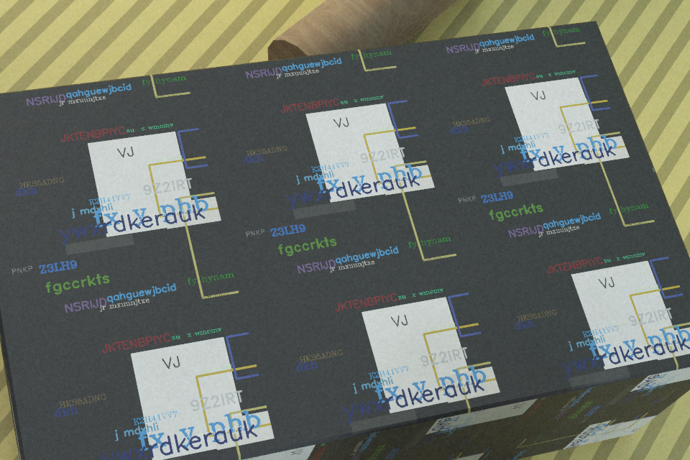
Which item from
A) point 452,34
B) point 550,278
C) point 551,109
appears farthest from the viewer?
point 452,34

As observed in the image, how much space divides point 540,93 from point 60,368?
0.458ft

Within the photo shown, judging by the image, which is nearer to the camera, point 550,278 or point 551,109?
point 550,278

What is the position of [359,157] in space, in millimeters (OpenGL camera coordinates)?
(4, 18, -314)

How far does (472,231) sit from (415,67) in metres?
0.047

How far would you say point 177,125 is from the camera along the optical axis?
0.308 metres

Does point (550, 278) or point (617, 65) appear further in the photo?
point (617, 65)

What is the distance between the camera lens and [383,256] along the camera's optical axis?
303 millimetres

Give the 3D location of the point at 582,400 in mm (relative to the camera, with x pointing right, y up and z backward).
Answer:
(57, -41, -309)

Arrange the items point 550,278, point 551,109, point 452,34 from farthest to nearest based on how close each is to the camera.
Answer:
point 452,34 > point 551,109 > point 550,278

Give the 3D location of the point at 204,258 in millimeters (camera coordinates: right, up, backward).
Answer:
(-32, -6, -294)

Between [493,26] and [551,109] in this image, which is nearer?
[551,109]

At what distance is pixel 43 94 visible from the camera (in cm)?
30.5

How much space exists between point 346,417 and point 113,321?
0.182 ft

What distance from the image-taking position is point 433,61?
1.082 ft

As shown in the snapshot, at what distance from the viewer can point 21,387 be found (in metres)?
0.274

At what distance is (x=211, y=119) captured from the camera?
31.1 centimetres

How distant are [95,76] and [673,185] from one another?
0.590ft

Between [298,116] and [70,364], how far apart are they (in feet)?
0.271

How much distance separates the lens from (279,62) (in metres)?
0.321

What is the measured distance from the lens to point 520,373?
0.296 meters

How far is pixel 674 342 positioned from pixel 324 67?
0.108 meters

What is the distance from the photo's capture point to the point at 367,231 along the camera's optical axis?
1.001 feet
